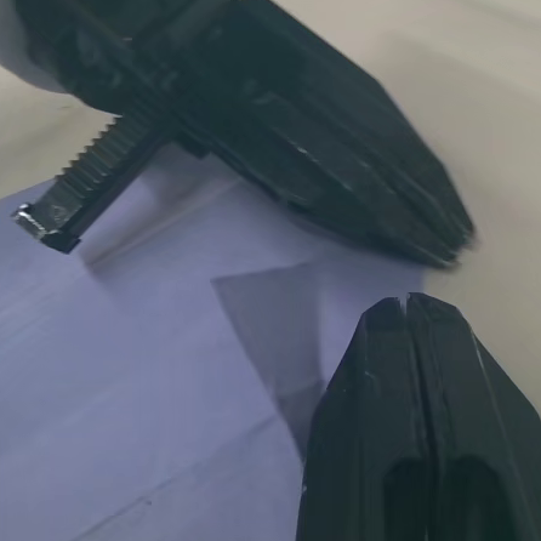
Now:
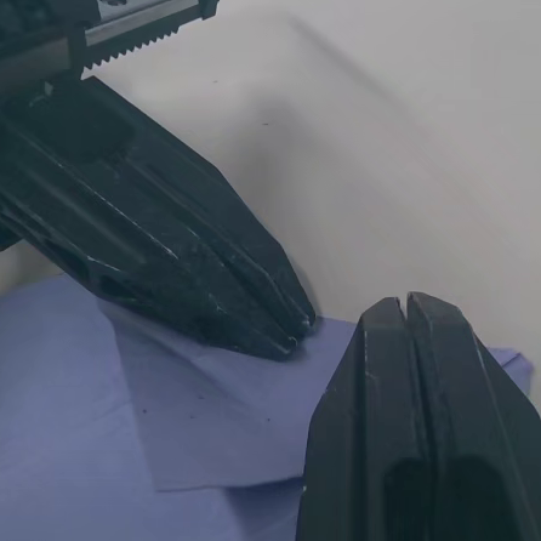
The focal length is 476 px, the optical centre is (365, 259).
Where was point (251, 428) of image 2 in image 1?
[231, 240]
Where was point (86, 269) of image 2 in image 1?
moved
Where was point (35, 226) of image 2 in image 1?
moved
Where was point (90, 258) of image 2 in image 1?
moved
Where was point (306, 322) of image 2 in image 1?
moved
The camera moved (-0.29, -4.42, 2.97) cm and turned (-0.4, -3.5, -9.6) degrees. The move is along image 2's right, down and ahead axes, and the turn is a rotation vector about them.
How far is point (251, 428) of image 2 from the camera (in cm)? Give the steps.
Match in image 1: (231, 240)
Lens distortion: small
Corrected for the turn = (231, 240) rotated by (0.4, 3.5, 9.6) degrees = (267, 218)
Parallax in y = 218 - 428 = -210 px
Pixels from centre = 218 - 259 = -41 px
Depth = (focal length · move down - pixels from centre · move ahead) / parallax = (476 · (-4.42) - (-41) · 2.97) / (-210) = (-2103.92 - (-121.77)) / (-210) = -1982.15 / (-210) = 9.4 cm
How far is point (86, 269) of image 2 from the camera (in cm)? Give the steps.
Match in image 1: it moved, so can't triangulate
Estimated depth ≈ 8.9 cm
